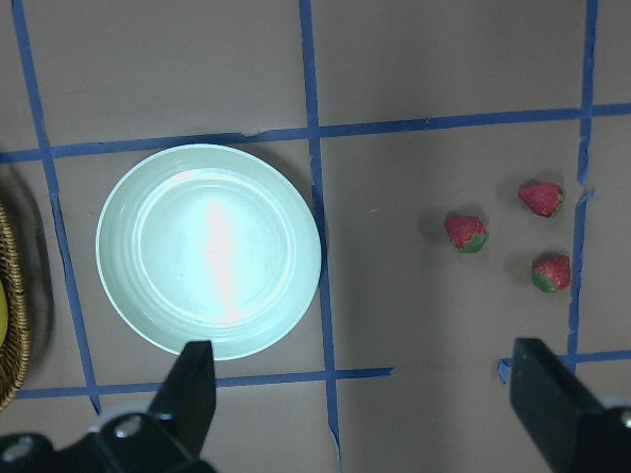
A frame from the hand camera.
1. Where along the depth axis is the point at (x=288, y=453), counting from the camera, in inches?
20.4 inches.
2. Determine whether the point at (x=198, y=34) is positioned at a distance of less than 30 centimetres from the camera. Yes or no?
No.
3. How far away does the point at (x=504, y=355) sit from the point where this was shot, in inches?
19.2 inches.
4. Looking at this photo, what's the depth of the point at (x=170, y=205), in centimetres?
44.7 centimetres.
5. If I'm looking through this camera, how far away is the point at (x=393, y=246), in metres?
0.462 metres.
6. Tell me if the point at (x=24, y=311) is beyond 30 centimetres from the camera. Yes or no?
Yes.
